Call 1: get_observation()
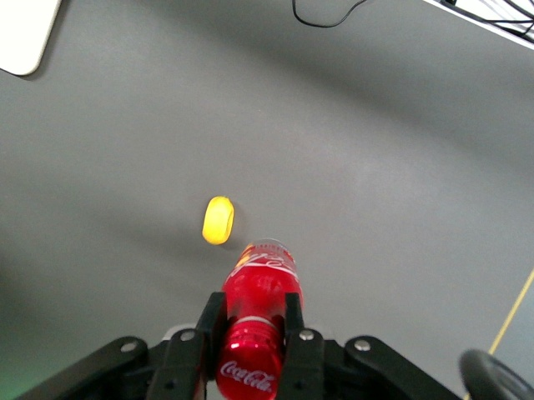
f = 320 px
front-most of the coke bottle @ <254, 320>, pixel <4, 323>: the coke bottle @ <254, 320>
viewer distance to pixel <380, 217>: 560 mm
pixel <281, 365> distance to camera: 114 mm
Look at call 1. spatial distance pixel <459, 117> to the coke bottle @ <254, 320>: 559 mm
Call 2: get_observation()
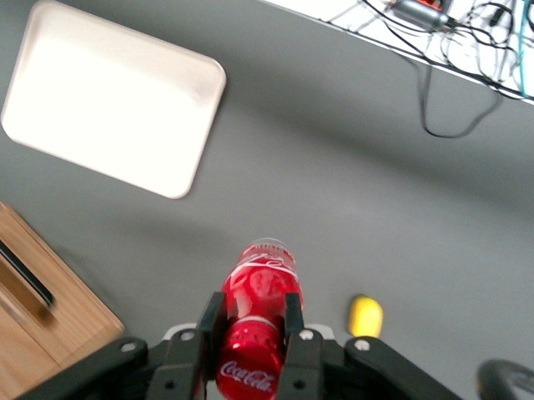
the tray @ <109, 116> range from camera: 605 mm
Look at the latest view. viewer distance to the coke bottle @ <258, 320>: 130 mm
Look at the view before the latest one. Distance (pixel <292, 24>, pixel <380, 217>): 360 mm
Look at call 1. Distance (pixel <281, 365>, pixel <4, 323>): 720 mm
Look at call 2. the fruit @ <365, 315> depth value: 574 mm
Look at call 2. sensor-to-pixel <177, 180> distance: 609 mm
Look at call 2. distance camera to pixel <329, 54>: 583 mm
